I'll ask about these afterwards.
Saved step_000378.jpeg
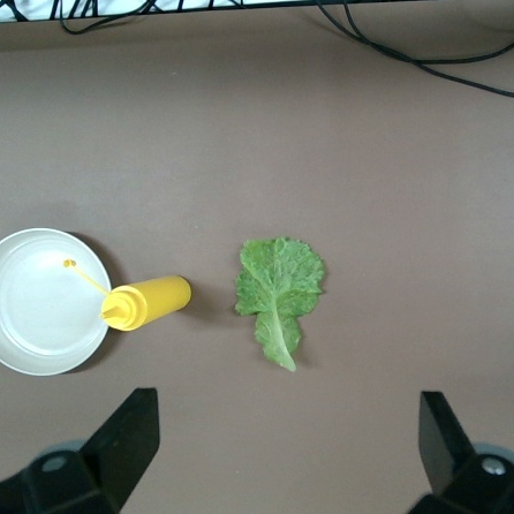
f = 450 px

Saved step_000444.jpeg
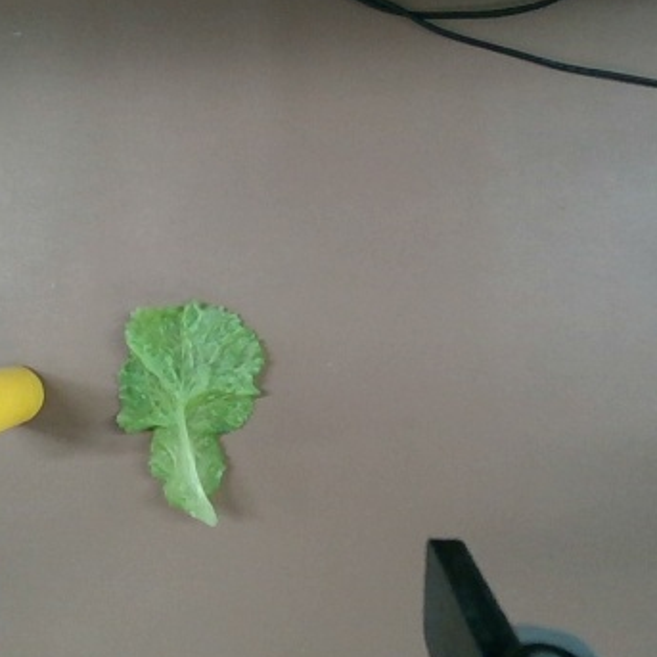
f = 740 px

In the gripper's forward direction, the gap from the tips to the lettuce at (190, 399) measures 40.7cm.
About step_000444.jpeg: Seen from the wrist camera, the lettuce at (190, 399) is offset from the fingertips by 4.2cm to the left.
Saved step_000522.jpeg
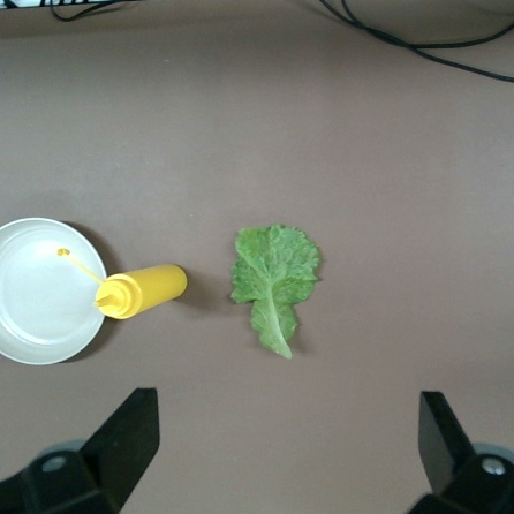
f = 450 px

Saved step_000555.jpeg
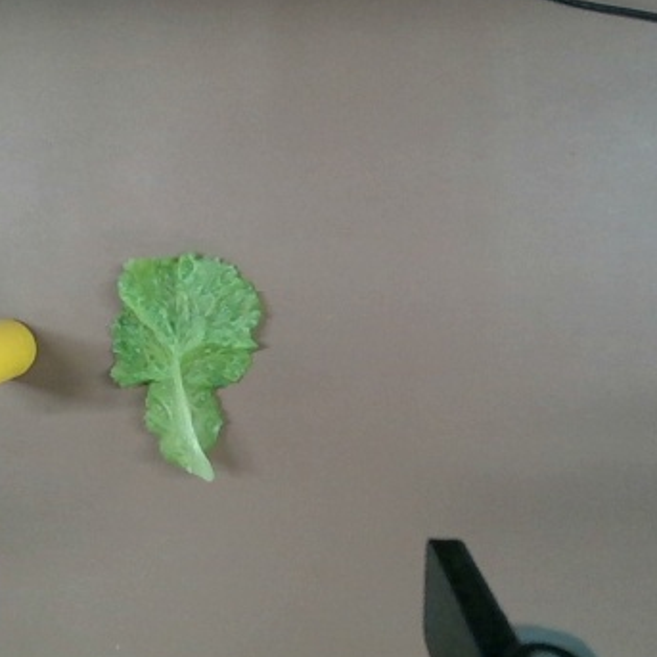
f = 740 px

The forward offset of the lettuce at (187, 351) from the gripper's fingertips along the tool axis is 39.5cm.
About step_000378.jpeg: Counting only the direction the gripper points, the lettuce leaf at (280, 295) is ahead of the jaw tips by 40.6cm.
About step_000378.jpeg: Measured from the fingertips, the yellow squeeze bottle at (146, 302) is 35.5cm away.
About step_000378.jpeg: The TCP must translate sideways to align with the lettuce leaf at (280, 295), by 3.9cm to the left.
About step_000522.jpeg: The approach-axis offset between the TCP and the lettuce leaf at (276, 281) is 40.8cm.
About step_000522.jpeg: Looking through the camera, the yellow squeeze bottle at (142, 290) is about 47.6cm away.
